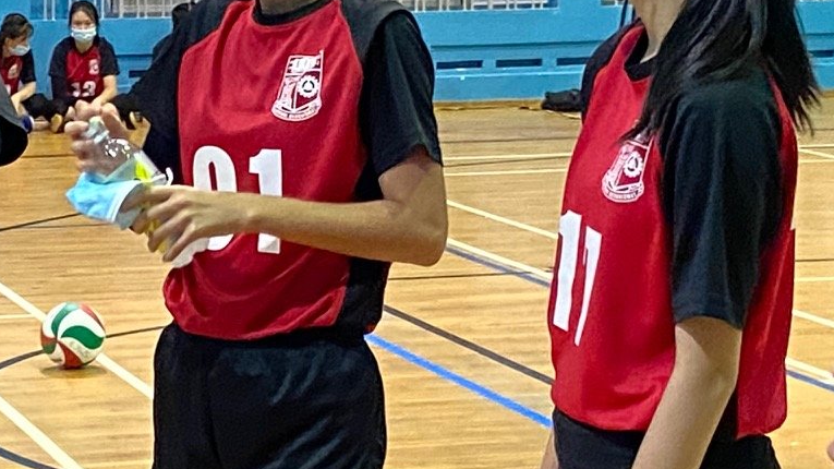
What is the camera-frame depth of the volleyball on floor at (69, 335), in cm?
930.5
